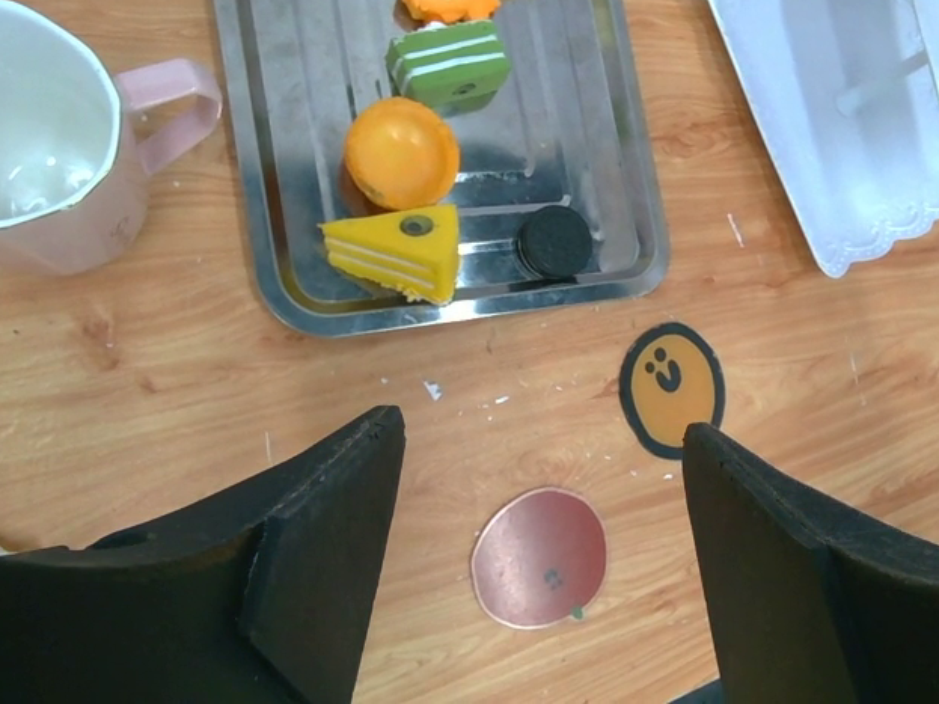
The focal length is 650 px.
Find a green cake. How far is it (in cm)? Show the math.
Location: (446, 62)
Endpoints: (393, 77), (504, 50)
Span in pixels = √((504 - 393)² + (77 - 50)²) = 114 px
True span ≈ 6.7 cm
Distance from the camera = focal length · true span / span in pixels = 650 · 6.7 / 114 = 38.2 cm
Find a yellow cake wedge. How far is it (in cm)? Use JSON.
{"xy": [394, 247], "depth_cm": 33.5}
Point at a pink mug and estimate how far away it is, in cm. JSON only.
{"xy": [24, 165], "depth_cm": 30.0}
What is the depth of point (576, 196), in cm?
42.8
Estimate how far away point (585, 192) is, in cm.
43.1
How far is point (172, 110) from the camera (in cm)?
31.6
